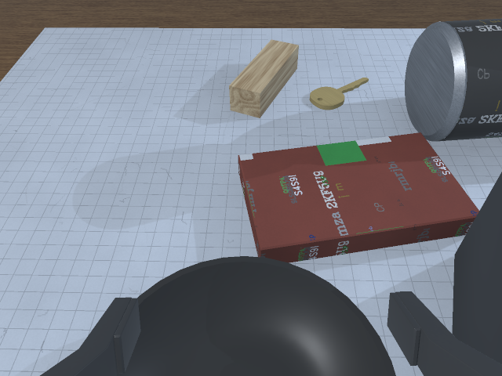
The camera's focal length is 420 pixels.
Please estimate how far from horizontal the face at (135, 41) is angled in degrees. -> 0
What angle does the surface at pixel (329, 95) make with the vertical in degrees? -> 90
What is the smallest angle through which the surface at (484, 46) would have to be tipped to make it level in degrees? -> 27
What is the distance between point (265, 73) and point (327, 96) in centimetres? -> 5.1
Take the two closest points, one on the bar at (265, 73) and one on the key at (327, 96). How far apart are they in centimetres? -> 2.4
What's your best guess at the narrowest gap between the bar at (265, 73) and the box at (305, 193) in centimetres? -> 5.5
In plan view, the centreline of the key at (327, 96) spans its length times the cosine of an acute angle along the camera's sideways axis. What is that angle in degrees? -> 36
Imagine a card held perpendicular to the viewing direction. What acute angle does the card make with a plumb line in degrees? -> 45
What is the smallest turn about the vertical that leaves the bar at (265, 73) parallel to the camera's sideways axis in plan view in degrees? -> 65
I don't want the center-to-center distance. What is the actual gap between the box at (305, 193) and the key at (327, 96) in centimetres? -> 5.6
